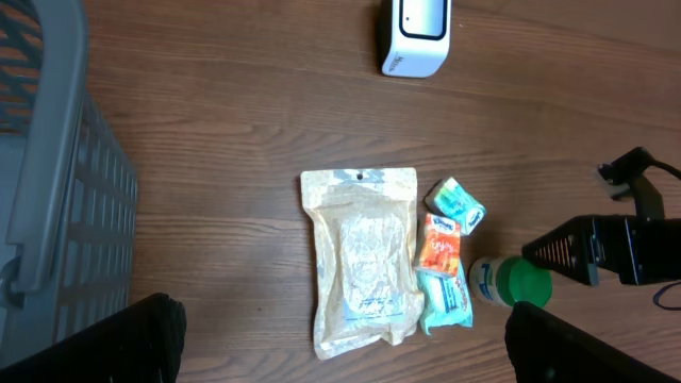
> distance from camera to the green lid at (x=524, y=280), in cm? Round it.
42 centimetres.
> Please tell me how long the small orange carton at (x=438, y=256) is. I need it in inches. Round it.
3 inches.
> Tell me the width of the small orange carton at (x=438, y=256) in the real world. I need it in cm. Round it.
5 centimetres.
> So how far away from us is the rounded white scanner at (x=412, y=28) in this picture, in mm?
468 millimetres.
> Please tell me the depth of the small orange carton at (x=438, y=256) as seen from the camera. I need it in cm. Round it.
44 centimetres.
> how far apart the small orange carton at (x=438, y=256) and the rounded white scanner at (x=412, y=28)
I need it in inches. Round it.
12 inches.
